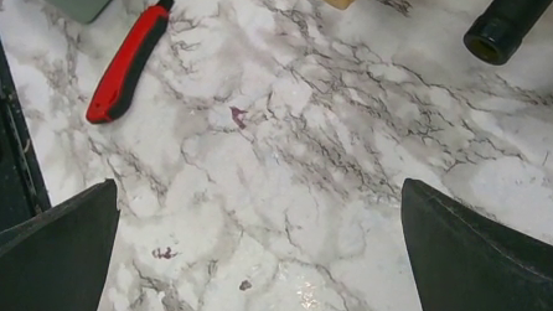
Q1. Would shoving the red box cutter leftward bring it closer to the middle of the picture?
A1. No.

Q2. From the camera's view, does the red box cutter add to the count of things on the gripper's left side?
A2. Yes.

